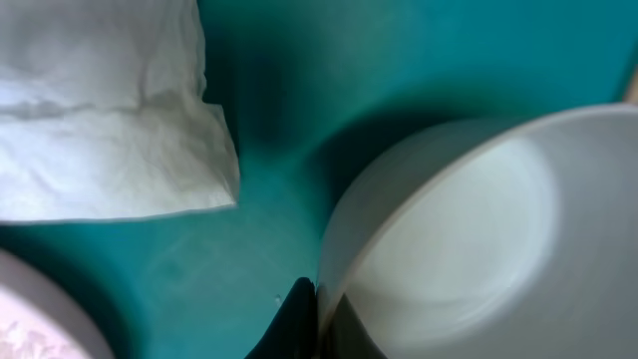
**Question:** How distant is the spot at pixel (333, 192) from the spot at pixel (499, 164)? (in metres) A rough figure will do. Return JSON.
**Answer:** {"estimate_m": 0.06}

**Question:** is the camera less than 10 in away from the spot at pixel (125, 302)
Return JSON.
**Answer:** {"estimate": true}

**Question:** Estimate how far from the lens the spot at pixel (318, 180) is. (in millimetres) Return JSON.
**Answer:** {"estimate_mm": 125}

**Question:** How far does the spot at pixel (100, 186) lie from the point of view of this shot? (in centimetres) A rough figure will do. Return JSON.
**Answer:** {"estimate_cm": 10}

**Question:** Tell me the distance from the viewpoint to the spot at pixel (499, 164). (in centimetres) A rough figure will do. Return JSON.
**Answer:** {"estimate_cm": 12}

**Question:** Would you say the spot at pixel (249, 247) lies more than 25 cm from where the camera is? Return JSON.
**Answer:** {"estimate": false}

